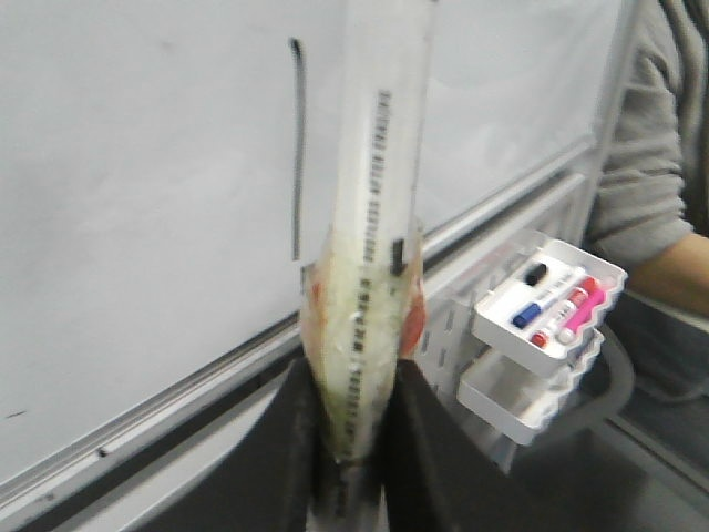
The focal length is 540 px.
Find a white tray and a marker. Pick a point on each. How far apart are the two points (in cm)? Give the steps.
White tray: pixel (495, 309), depth: about 53.3 cm
Marker: pixel (547, 298), depth: about 55.6 cm
Offset across the image: about 5.9 cm
Depth offset = 55.6 - 53.3 = 2.3 cm
Straight-line distance = sqrt(offset across the image^2 + depth offset^2) = sqrt(5.9^2 + 2.3^2) = 6.3 cm
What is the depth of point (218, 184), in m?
0.203
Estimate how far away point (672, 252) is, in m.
0.629
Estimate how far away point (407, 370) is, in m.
0.105
